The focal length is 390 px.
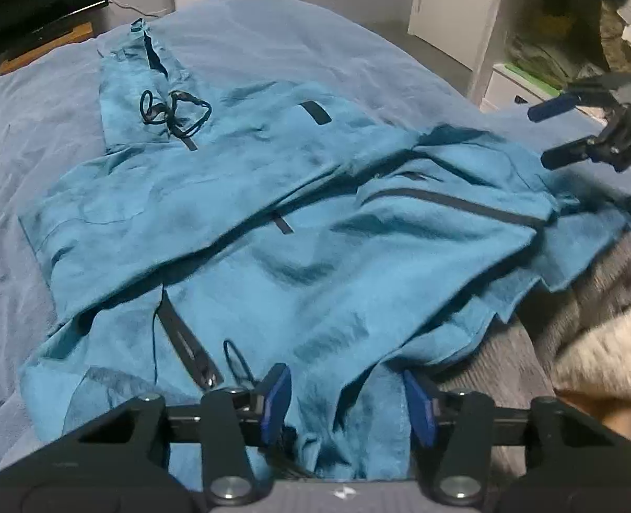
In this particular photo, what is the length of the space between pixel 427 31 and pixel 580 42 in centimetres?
147.9

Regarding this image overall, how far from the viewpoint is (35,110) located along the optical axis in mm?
725

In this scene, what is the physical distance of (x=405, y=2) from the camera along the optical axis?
248.5cm

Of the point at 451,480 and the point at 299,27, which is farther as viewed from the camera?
the point at 299,27

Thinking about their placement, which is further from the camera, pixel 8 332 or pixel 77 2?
pixel 77 2

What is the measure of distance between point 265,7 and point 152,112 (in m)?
0.561

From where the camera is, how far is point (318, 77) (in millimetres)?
745

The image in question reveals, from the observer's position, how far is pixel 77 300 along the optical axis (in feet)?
1.180

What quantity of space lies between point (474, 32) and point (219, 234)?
2.624 meters

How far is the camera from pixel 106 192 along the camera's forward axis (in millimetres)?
519

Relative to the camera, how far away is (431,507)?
0.172ft

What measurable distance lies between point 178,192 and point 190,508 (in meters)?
0.496

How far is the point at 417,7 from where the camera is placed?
2.516 m

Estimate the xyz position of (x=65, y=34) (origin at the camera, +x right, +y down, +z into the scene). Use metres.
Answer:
(-1.318, -1.186, 1.514)

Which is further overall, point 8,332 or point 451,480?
point 8,332

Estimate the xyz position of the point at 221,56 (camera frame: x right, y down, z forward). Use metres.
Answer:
(-0.227, -0.479, 0.838)

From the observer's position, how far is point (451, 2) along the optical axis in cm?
225.2

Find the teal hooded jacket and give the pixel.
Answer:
(283,224)
